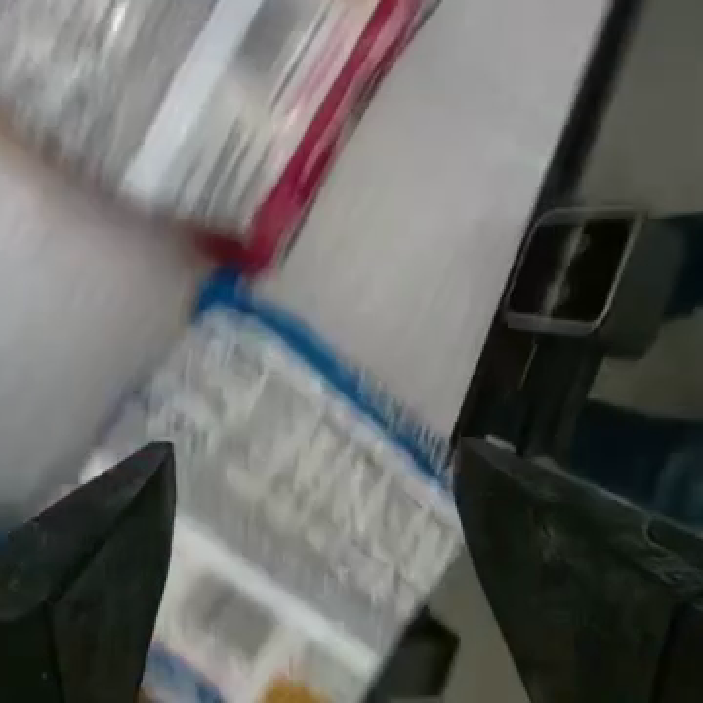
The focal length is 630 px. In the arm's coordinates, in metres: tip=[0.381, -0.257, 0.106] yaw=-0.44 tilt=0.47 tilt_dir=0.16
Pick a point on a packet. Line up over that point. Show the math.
Packet: at (317, 545)
Going straight down, the gripper lands at: (206, 407)
Offset right in the picture ≈ 0.032 m
Offset up in the picture ≈ -0.041 m
Picture right, in the arm's axes = (cos(yaw), sin(yaw)) = (cos(-0.44), sin(-0.44)) = (0.905, -0.426)
Picture up, in the arm's axes = (-sin(yaw), cos(yaw)) = (0.426, 0.905)
Move = offset right × picture right + offset up × picture up = 0.032 × (0.905, -0.426) + (-0.041) × (0.426, 0.905) = (0.011, -0.051) m
New position = tip + move = (0.381, -0.257) + (0.011, -0.051) = (0.392, -0.308) m
Length of the move = √(0.011² + (-0.051)²) = 0.052 m
Already lined up (within 0.02 m)? 0.052 ≥ 0.02, so no
